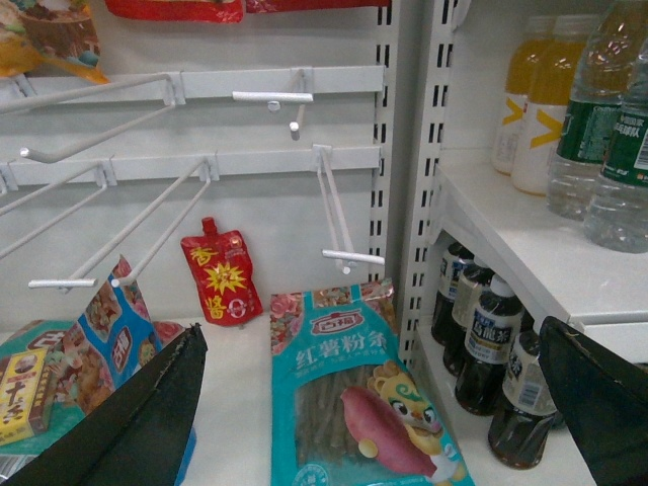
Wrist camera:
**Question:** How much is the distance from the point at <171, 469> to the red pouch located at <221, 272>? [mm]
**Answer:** 551

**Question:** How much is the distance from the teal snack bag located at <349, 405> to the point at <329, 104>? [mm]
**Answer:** 370

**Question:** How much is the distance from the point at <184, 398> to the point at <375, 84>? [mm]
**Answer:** 480

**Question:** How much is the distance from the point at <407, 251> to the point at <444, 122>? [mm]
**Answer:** 211

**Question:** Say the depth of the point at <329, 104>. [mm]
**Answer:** 523

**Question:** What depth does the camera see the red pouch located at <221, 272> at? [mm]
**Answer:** 616

